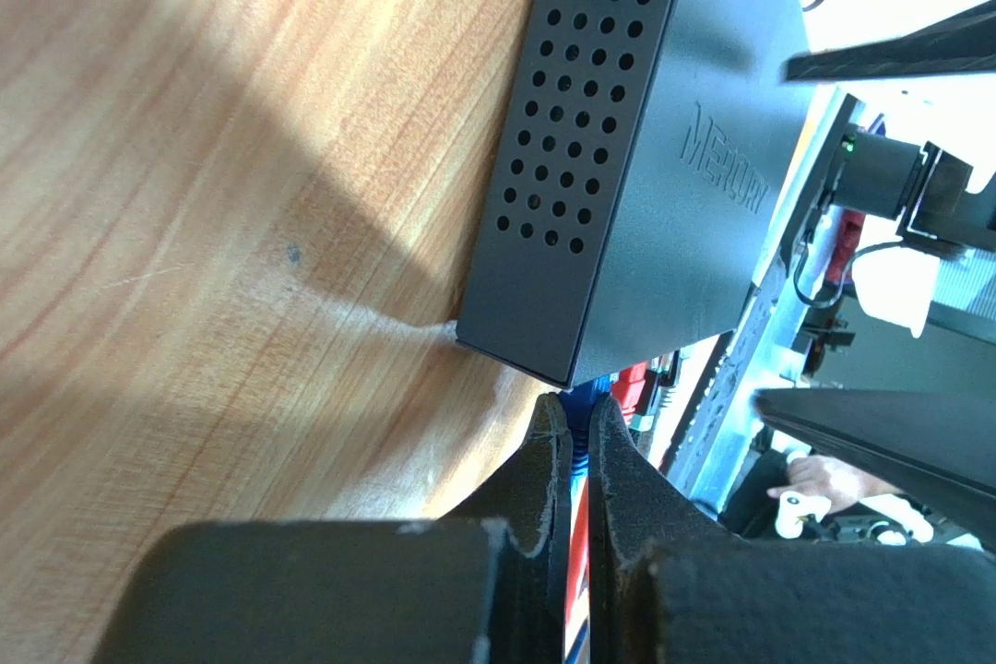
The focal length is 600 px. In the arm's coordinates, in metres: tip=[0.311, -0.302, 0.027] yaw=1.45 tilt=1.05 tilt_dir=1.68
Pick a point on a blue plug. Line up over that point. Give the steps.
Blue plug: pixel (585, 405)
Going straight down, the gripper lands at: (522, 387)
Offset right in the picture ≈ -0.009 m (measured parallel to the ground, though from here the point appears right of the landing spot)
Offset up in the picture ≈ 0.014 m (measured parallel to the ground, though from here the point appears below the landing spot)
Picture right, in the arm's axes = (cos(yaw), sin(yaw)) = (cos(1.45), sin(1.45)) = (0.121, 0.993)
Picture up, in the arm's axes = (-sin(yaw), cos(yaw)) = (-0.993, 0.121)
Move = offset right · picture right + offset up · picture up = -0.009 · (0.121, 0.993) + 0.014 · (-0.993, 0.121) = (-0.015, -0.007) m
Target = tip + move = (0.311, -0.302) + (-0.015, -0.007) = (0.296, -0.309) m
Length of the move = √((-0.015)² + (-0.007)²) = 0.017 m
Lined up before moving (within 0.02 m)? 0.017 < 0.02, so yes
